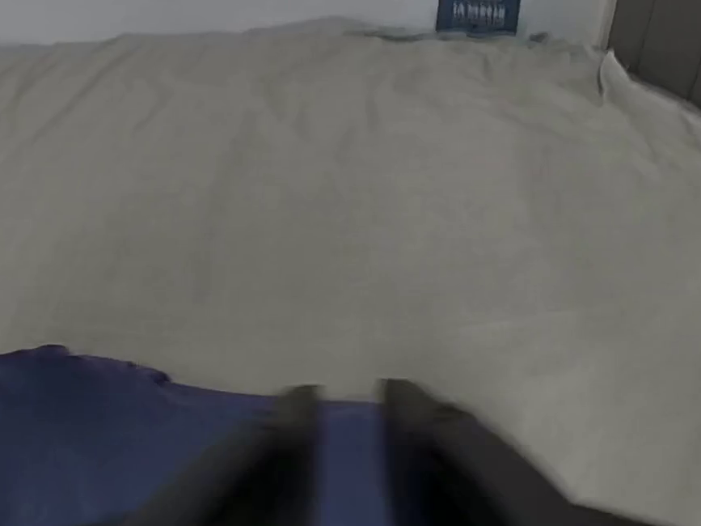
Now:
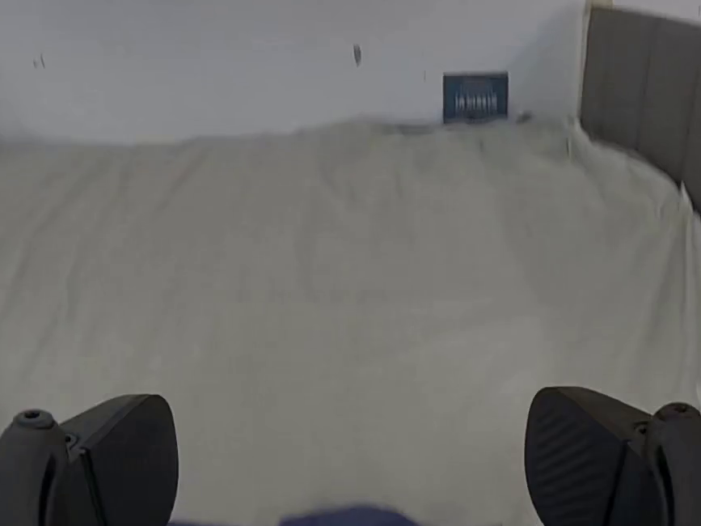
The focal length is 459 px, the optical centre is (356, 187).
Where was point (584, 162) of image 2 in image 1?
[624, 105]
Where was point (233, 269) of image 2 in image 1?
[106, 234]
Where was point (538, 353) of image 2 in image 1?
[581, 443]
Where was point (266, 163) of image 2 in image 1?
[198, 71]
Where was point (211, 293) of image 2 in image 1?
[67, 275]
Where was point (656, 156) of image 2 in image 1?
out of view
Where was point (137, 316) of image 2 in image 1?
out of view
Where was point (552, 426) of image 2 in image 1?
on the gripper
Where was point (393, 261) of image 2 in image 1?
[350, 241]
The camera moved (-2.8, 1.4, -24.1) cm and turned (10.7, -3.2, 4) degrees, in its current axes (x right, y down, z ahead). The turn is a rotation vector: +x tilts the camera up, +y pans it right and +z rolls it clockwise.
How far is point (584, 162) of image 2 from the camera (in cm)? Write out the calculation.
Same point in image 1: (624, 105)
Lens distortion: too large to triangulate
Estimated depth ≈ 81.1 cm
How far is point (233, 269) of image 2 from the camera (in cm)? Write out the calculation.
Same point in image 1: (106, 234)
Lens distortion: too large to triangulate
Estimated depth ≈ 60.6 cm
